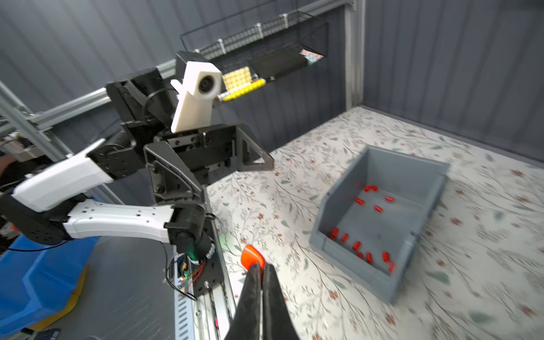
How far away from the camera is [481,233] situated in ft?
1.184

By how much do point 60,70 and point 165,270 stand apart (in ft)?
1.769

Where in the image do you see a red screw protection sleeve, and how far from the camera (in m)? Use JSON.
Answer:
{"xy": [252, 257], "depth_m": 0.098}

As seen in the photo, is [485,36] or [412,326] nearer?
[412,326]

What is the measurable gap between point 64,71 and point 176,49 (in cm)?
27.6

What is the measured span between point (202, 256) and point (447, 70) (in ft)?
2.606

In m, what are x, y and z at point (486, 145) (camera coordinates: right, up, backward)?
(0.584, 0.051, -0.498)

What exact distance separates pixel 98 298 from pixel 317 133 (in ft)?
2.711

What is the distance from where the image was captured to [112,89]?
0.239 m

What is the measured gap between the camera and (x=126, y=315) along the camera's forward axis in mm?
442

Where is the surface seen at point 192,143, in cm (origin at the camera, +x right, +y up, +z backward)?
(-8.5, 2.6, -22.7)

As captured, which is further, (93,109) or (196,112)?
(93,109)

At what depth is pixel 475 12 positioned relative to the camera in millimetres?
431

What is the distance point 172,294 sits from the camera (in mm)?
446

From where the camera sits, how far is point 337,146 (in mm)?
669

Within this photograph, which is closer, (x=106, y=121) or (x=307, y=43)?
(x=106, y=121)

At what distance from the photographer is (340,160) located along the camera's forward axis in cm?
61.4

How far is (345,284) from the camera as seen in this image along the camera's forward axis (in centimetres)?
36.3
